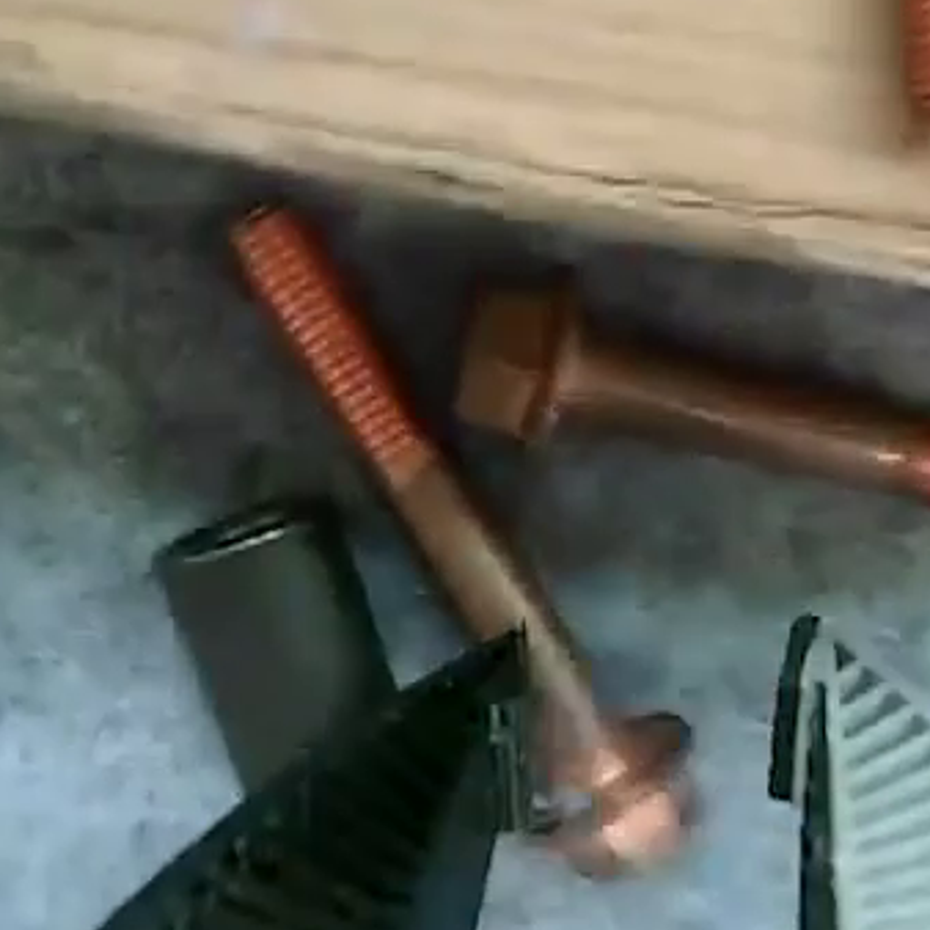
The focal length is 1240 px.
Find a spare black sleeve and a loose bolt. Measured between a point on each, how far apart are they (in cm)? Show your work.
Spare black sleeve: pixel (273, 623), depth ≈ 11.2 cm
Loose bolt: pixel (436, 485), depth ≈ 11.8 cm
Difference in the image plane ≈ 1.9 cm
Depth difference = 11.8 - 11.2 = 0.6 cm
Distance = sqrt(difference in the image plane^2 + depth difference^2) = sqrt(1.9^2 + 0.6^2) = 2.0 cm
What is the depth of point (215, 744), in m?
0.13
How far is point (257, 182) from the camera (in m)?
0.12
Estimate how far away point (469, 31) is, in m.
0.12
